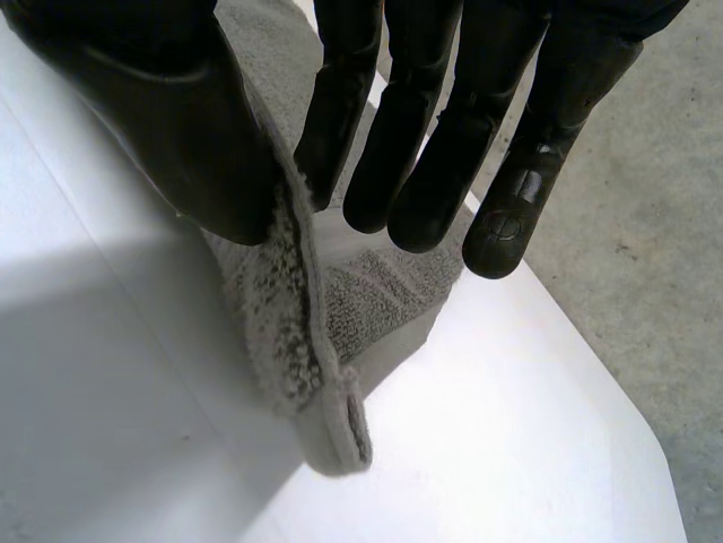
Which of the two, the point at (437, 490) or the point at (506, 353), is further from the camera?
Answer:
point at (506, 353)
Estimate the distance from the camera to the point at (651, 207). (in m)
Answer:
0.530
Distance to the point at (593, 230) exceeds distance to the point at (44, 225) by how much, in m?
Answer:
0.426
